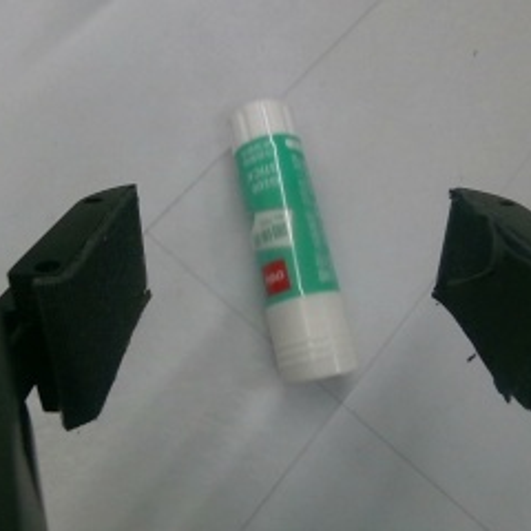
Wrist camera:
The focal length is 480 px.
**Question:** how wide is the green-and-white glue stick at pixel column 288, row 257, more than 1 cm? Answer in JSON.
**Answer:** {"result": true}

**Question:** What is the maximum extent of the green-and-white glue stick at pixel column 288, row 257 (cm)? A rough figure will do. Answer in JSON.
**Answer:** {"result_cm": 10}

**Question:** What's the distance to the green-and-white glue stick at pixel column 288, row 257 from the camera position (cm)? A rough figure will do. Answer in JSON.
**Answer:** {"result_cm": 15}

